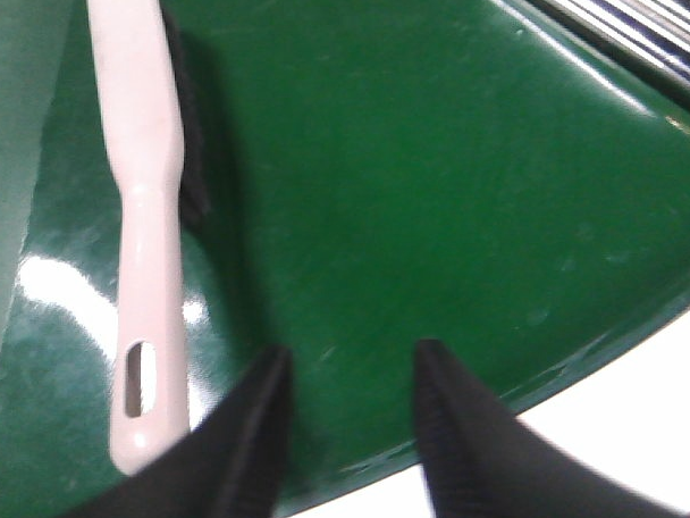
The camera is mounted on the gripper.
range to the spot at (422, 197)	31 centimetres
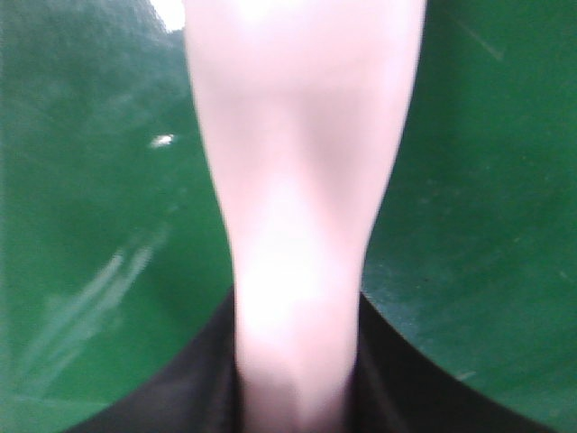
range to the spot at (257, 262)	9 centimetres
